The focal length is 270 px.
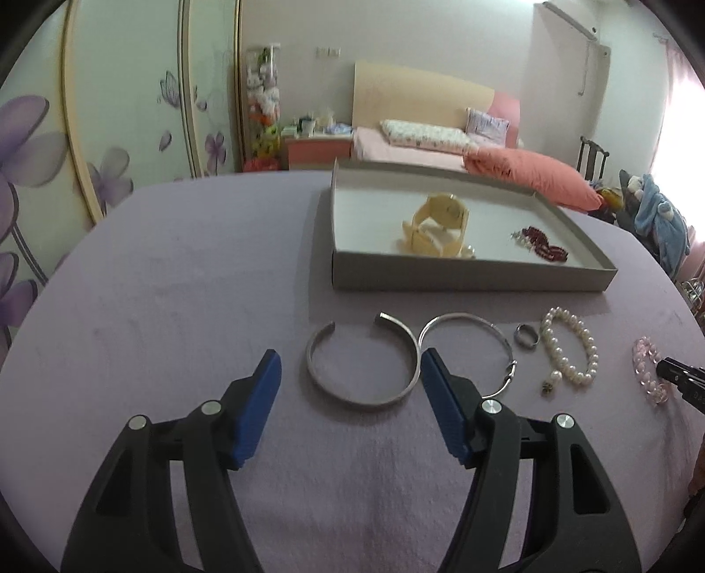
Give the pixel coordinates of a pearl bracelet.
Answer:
(571, 348)

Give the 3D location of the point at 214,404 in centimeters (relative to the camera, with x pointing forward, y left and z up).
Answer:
(7.2, 4.4, -3.7)

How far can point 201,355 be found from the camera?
150 millimetres

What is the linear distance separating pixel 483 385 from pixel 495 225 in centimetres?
22.7

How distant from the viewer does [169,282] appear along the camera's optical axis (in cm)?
19.3

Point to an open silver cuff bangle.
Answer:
[362,399]

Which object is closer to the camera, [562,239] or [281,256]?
[281,256]

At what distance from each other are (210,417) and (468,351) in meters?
0.155

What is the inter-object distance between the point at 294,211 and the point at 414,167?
17.3cm

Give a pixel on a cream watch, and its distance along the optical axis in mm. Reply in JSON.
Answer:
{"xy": [441, 225], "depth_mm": 270}

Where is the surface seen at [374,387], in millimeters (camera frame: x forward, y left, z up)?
(145, -13, -56)

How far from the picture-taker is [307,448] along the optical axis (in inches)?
4.64

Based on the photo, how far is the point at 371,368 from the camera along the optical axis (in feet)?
0.507

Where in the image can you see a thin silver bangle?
(467, 320)

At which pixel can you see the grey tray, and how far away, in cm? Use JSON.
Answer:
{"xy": [467, 276], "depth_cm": 19.2}

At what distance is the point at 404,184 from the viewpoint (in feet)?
1.110

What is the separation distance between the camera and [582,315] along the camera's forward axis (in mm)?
194

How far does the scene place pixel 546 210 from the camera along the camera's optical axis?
32.7 centimetres

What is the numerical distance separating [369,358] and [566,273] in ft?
0.656

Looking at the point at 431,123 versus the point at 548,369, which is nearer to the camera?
the point at 548,369

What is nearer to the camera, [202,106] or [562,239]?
[562,239]

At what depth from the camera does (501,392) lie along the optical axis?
14.1 centimetres

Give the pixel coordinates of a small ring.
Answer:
[527,340]
